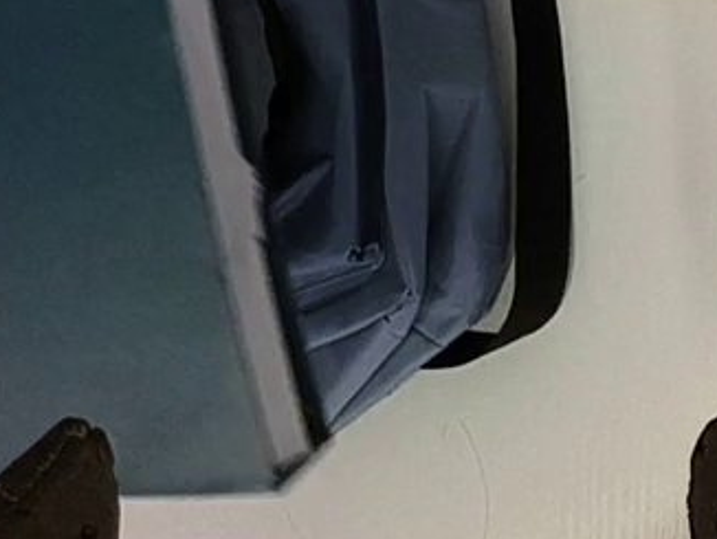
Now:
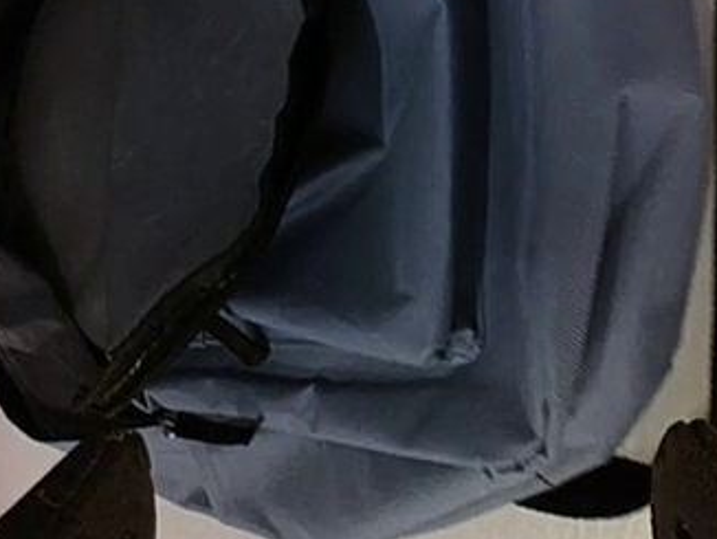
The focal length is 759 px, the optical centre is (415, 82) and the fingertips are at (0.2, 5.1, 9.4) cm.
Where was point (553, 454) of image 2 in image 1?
[418, 299]
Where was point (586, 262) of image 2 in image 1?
[419, 182]
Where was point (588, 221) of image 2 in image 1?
[417, 159]
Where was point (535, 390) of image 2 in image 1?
[403, 259]
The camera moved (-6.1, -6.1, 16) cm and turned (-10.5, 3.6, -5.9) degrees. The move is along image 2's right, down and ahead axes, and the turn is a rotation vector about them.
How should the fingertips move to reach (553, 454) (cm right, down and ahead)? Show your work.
Match in image 1: (418, 299)
Lens distortion: too large to triangulate
Estimated depth: about 17.5 cm
Right of the camera: about 3.5 cm
Down from the camera: about 9.4 cm
From the fingertips = (right, down, depth) - fingertips = (3.5, 9.4, 17.5) - (0.2, 5.1, 9.4) = (3.3, 4.3, 8.1) cm
Between the fingers? no
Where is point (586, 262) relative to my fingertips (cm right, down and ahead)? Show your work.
Match in image 1: (419, 182)
Lens distortion: small
Corrected for the turn = (419, 182) rotated by (10.5, -3.6, 5.9) degrees = (368, 40)
Shift in y = 40 - 262 = -222 px
Pixels from centre = 40 - 82 = -42 px
Depth = (focal length * move down - pixels from centre * move ahead) / shift = (759 * (-6.1) - (-42) * 16) / (-222) = (-4629.9 - (-672)) / (-222) = -3957.9 / (-222) = 17.8 cm
Right of the camera: about 4.2 cm
Down from the camera: about 4.4 cm
From the fingertips = (right, down, depth) - fingertips = (4.2, 4.4, 17.8) - (0.2, 5.1, 9.4) = (4.0, -0.7, 8.4) cm
Between the fingers? no
